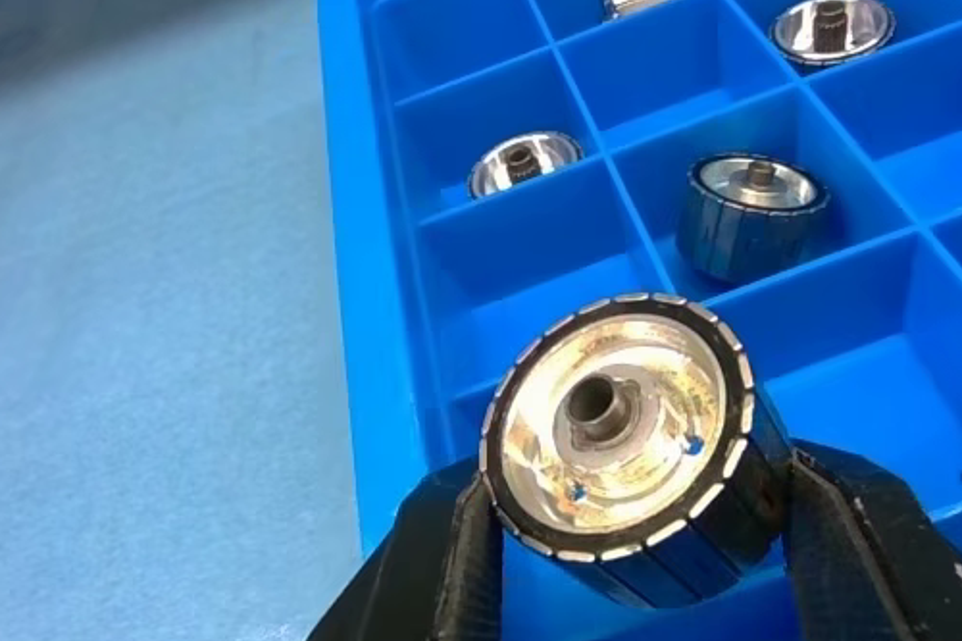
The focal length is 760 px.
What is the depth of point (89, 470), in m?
0.212
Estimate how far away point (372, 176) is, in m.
0.175
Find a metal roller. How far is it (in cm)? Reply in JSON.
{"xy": [633, 457], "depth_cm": 9.4}
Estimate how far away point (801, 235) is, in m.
0.172
